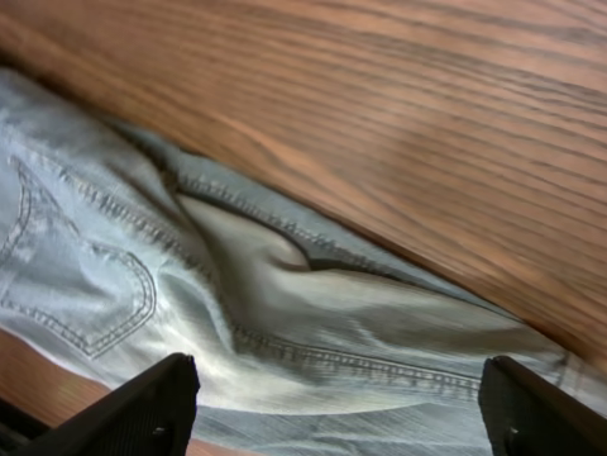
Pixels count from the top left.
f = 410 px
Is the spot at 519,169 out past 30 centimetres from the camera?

No.

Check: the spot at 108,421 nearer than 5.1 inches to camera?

Yes.

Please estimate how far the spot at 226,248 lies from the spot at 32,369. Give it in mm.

About 267 millimetres apart.

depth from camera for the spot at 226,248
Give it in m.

Maybe 0.292 metres.

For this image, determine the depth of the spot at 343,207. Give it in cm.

Its depth is about 26.0 centimetres.

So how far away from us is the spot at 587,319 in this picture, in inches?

About 9.1 inches from the camera.

